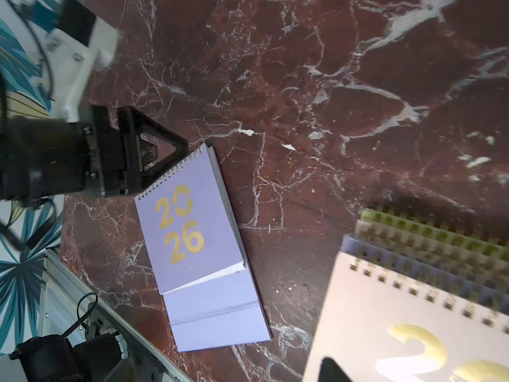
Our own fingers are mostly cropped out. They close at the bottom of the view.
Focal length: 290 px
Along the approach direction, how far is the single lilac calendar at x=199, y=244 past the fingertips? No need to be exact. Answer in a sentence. The gripper's remaining advance to be level with the single lilac calendar at x=199, y=244 is 23 cm.
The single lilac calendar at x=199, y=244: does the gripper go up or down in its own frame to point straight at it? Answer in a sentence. To aim directly at the single lilac calendar at x=199, y=244, the end effector must shift, in its own frame, down.
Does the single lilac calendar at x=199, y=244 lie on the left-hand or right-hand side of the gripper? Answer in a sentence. The side of the gripper that the single lilac calendar at x=199, y=244 is on is the left.
